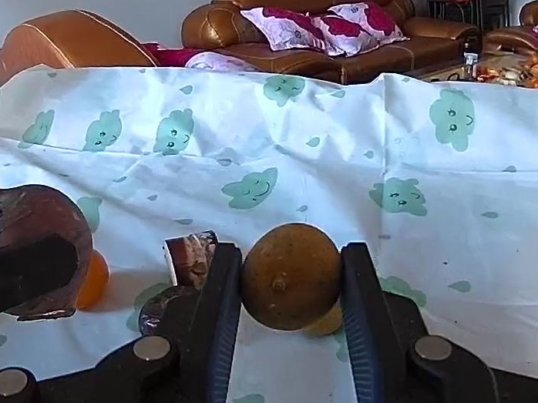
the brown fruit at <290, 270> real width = 24 millimetres
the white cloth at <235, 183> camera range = 410 millimetres
